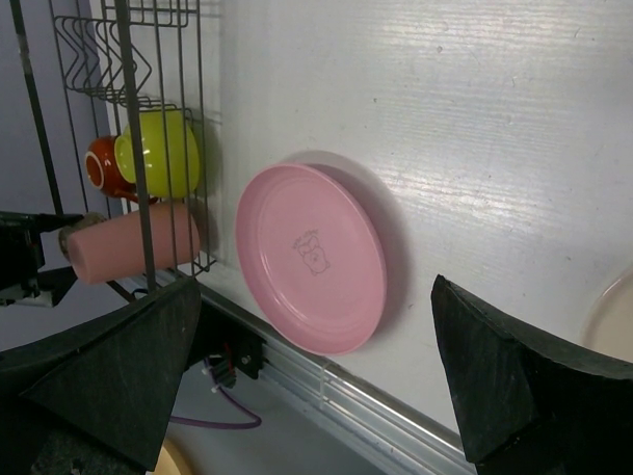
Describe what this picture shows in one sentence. Dark gripper fingers frame a pink plate with a small line drawing on it, lying on a white surface next to a wire rack holding colorful cups.
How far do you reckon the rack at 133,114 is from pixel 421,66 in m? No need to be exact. 0.25 m
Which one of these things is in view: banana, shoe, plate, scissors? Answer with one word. Plate
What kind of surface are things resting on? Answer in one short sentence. They are on a white tabletop.
